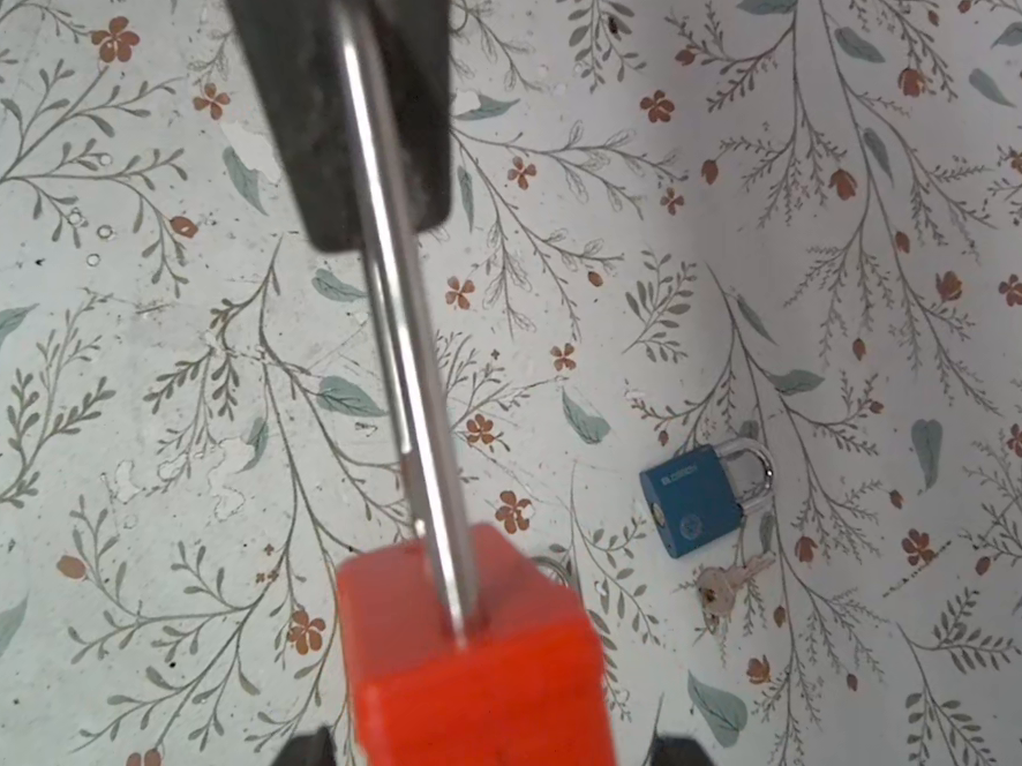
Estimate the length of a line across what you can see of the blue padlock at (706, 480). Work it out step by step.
Real size ≈ 3.9 cm
Edge pixels: (691, 448), (731, 532)
Size in pixels = √((731 - 691)² + (532 - 448)²) = 93 px
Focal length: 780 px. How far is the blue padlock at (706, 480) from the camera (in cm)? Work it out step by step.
Depth = focal length · real size / size in pixels = 780 · 3.9 / 93 = 32.7 cm
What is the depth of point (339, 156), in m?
0.075
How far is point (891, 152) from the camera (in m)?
0.411
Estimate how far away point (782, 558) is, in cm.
35.9
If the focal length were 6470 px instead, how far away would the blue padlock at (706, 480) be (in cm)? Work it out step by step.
Depth = focal length · real size / size in pixels = 6470 · 3.9 / 93 = 271.3 cm
